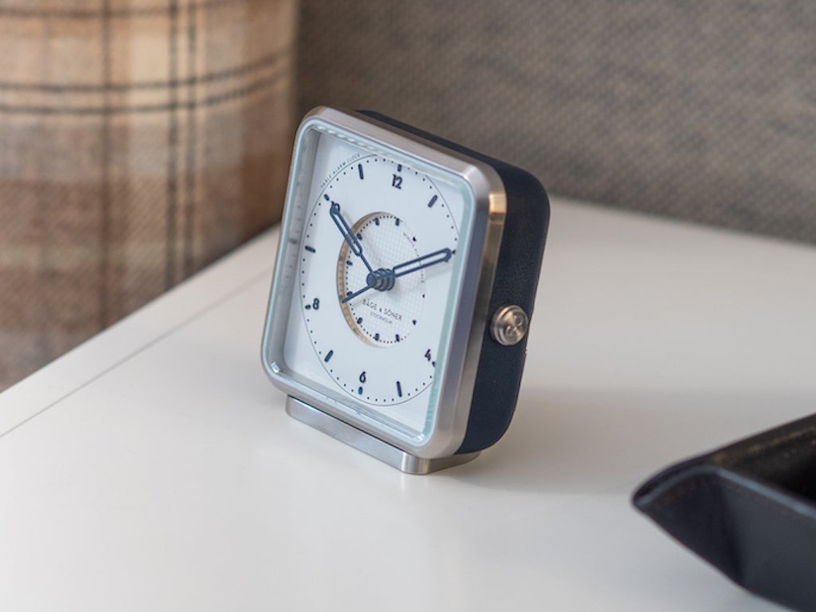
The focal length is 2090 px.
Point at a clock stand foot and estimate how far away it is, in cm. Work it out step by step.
Location: (371, 442)
Edges: (286, 410), (467, 462)
Apparent span = sqrt((467 - 286)^2 + (462 - 410)^2) = 188 px
Actual span ≈ 5.2 cm
Distance = focal length * actual span / apparent span = 2090 * 5.2 / 188 = 57.8 cm
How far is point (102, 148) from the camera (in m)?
0.731
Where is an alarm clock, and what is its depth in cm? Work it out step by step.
Location: (404, 290)
Edges: (388, 119), (416, 473)
Apparent span = sqrt((416 - 388)^2 + (473 - 119)^2) = 355 px
Actual span ≈ 9.5 cm
Distance = focal length * actual span / apparent span = 2090 * 9.5 / 355 = 55.9 cm
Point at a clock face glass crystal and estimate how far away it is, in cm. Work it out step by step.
Location: (370, 278)
Edges: (364, 144), (379, 421)
Apparent span = sqrt((379 - 364)^2 + (421 - 144)^2) = 277 px
Actual span ≈ 7.6 cm
Distance = focal length * actual span / apparent span = 2090 * 7.6 / 277 = 57.3 cm
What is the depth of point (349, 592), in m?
0.512
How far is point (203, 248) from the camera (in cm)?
76.0
